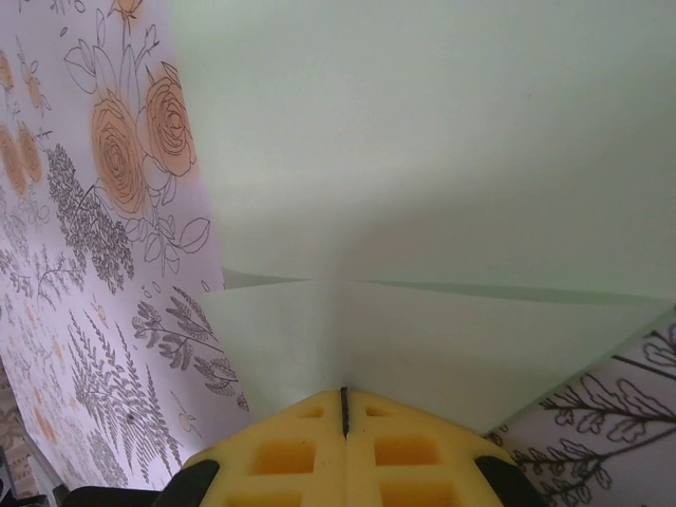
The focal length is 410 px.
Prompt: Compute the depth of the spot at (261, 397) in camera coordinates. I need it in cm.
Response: I'd estimate 11.9 centimetres.

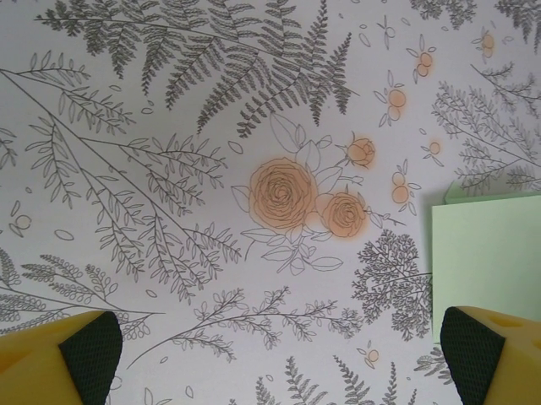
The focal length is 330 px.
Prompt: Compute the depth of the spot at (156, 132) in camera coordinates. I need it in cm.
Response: I'd estimate 16.0 centimetres.

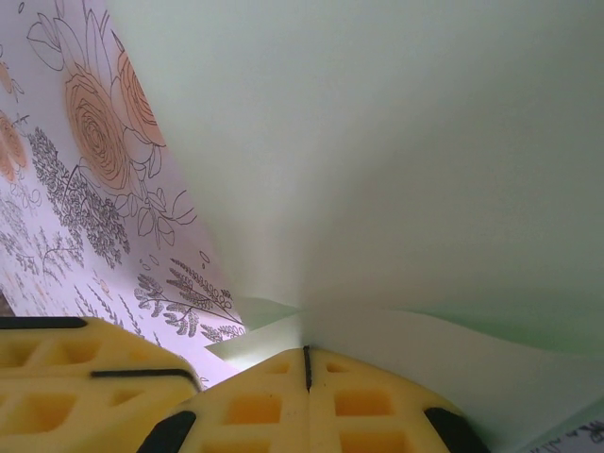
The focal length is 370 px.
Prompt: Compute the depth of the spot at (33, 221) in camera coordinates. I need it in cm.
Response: I'd estimate 22.8 centimetres.

